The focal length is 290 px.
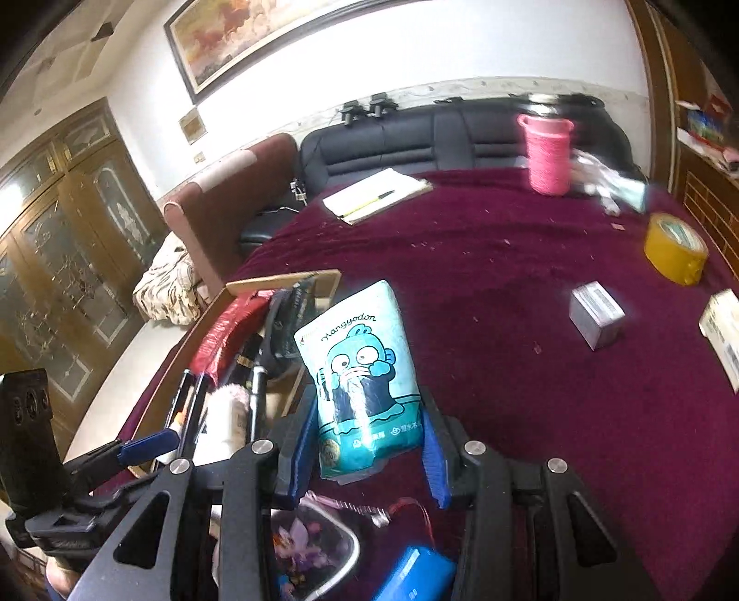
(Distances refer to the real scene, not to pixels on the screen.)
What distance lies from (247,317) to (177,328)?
7.266ft

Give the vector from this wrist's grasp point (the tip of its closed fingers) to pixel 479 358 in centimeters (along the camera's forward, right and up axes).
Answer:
(10.8, 10.1, 0.0)

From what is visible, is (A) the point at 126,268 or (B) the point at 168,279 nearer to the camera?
(B) the point at 168,279

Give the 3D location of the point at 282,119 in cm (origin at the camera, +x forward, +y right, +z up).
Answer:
(152.3, -55.7, 134.3)

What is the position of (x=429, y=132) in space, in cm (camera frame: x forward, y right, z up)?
(115.7, 32.3, 91.0)

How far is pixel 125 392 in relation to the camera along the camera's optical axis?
1.65 m

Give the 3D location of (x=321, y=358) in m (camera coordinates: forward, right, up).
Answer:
(0.114, -0.018, -0.017)

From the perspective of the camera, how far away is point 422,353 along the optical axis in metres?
0.26

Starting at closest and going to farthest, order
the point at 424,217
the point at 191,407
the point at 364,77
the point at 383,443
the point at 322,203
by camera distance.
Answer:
the point at 383,443, the point at 191,407, the point at 424,217, the point at 322,203, the point at 364,77

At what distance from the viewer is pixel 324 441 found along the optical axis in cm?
9.7

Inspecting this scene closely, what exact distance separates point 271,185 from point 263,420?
1.60m

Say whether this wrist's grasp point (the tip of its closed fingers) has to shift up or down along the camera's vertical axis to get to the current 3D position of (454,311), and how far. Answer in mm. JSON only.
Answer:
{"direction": "up", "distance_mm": 43}

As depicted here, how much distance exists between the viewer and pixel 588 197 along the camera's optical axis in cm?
35.8

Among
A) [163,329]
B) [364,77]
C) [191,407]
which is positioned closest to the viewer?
[191,407]

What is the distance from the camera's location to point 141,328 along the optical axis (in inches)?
92.20

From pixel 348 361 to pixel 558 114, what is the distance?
509 mm

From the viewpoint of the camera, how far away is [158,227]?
96.22 inches

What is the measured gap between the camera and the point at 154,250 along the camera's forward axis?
2453 millimetres

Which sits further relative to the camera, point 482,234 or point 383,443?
point 482,234

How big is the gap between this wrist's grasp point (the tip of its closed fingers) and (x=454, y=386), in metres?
0.12

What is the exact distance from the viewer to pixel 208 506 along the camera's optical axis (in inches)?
2.40

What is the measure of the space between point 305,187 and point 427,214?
128.6 centimetres

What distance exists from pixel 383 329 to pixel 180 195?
138.0cm

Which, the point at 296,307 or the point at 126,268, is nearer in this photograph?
the point at 296,307

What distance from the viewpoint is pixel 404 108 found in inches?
50.40

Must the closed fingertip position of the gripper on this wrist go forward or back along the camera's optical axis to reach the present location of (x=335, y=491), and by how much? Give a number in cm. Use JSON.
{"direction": "forward", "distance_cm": 6.1}

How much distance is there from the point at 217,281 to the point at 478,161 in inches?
57.25
